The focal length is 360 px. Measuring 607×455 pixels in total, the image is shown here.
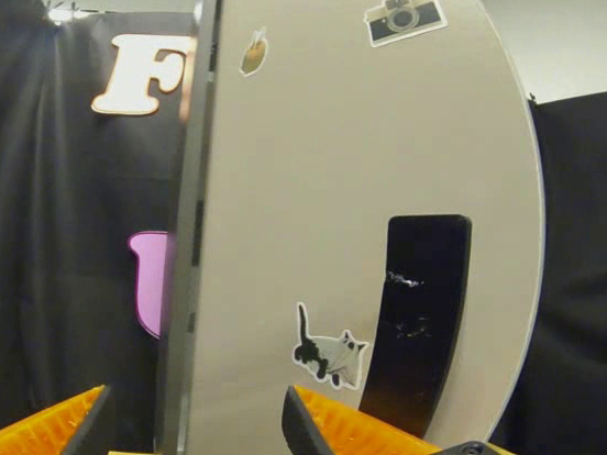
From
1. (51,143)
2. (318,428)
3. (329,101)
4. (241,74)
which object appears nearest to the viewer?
(318,428)

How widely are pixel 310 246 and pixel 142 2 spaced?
44.43 inches

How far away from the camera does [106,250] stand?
2.397 ft

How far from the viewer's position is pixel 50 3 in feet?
2.129

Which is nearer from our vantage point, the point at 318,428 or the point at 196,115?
the point at 318,428

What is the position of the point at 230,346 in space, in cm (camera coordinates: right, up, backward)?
(-5.0, -10.0, -24.2)

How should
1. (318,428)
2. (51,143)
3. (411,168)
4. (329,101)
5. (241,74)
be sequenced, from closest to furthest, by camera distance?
(318,428) → (411,168) → (329,101) → (241,74) → (51,143)

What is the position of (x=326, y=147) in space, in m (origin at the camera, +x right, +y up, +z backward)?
(0.014, 0.051, -0.197)

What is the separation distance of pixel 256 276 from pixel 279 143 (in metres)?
0.101

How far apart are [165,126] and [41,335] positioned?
667 millimetres

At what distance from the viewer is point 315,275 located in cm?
19.5

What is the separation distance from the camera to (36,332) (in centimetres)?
60.9

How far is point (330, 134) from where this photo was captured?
195 mm

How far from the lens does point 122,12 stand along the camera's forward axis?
0.775m

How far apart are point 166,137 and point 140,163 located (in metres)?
0.098

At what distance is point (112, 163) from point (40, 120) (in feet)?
0.813

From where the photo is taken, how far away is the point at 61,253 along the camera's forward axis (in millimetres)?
684

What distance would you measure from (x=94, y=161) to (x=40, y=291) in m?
0.393

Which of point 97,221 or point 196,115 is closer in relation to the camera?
point 196,115

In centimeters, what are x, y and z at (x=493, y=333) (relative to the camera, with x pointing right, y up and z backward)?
(7.9, -4.5, -11.9)

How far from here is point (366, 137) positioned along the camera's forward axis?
17.7 centimetres

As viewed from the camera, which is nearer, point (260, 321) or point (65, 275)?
point (260, 321)

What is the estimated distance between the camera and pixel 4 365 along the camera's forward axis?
50.0cm
